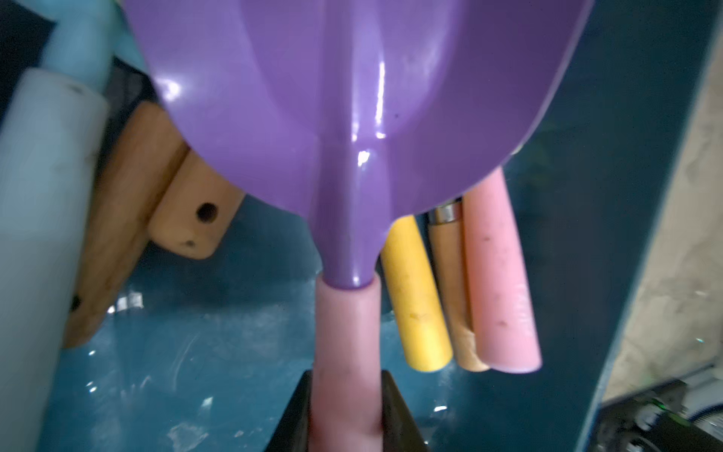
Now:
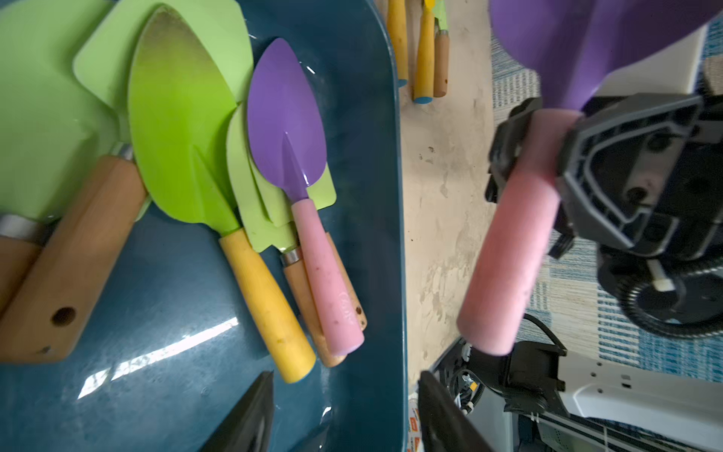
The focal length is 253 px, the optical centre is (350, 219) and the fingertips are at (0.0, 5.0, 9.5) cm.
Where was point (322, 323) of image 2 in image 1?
[476, 315]
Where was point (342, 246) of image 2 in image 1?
[520, 217]
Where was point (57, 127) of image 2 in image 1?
out of view
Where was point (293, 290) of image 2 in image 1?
[438, 256]
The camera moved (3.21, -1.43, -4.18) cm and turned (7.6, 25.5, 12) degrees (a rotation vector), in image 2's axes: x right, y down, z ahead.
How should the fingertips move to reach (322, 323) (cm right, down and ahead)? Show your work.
Match in image 1: (476, 315)
Lens distortion: small
Corrected for the turn = (476, 315) rotated by (-7.6, -25.5, -12) degrees = (377, 325)
Disparity in x = 377 - 322 = 55 px
Pixels from centre = 377 - 350 = 27 px
Depth = (focal length * move right - pixels from centre * move ahead) / disparity = (253 * 3.21 - 27 * (-4.18)) / 55 = (812.13 - (-112.86)) / 55 = 924.99 / 55 = 16.8 cm
Right of the camera ~ -1.8 cm
Down from the camera ~ 6.5 cm
Offset = (right, down, depth) - fingertips = (-1.8, 6.5, 16.8) - (0.0, 5.0, 9.5) = (-1.8, 1.5, 7.3) cm
Would closing now pinch that exact spot? no
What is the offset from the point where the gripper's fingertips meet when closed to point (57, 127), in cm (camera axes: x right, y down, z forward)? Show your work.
Match in image 1: out of view, so can't triangulate
Estimated depth ~ 10.4 cm
Right of the camera ~ -12.1 cm
Down from the camera ~ -3.6 cm
Offset = (right, down, depth) - fingertips = (-12.1, -3.6, 10.4) - (0.0, 5.0, 9.5) = (-12.1, -8.6, 0.9) cm
Would closing now pinch that exact spot? no
